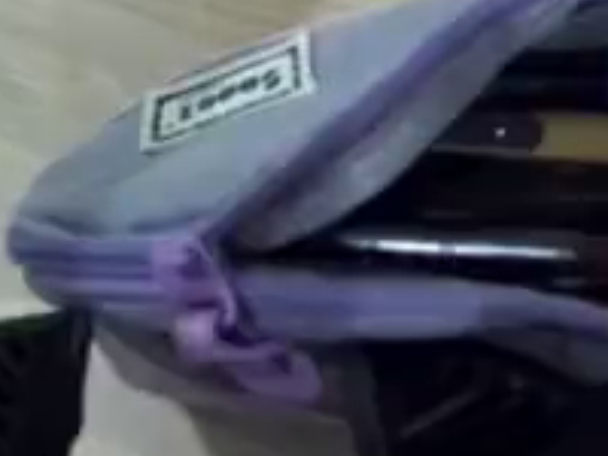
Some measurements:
Report the depth value at the bag seen at (588,226).
A) 11.7cm
B) 22.9cm
B) 22.9cm
At what distance from the camera does the point at (490,226) appear?
A) 184.8cm
B) 91.9cm
C) 45.7cm
D) 22.7cm
D) 22.7cm
What's the depth to the point at (223,62)?
A) 23.7cm
B) 77.0cm
C) 42.7cm
A) 23.7cm
Which object lies further away from the lens, the point at (92,177) or the point at (22,19)?
A) the point at (92,177)
B) the point at (22,19)
B) the point at (22,19)
In terms of distance to the camera, which is greater: the point at (107,65) or the point at (439,104)?
A) the point at (439,104)
B) the point at (107,65)
B) the point at (107,65)
From the camera, how far is the point at (211,25)?
A) 15.1cm
B) 28.9cm
B) 28.9cm
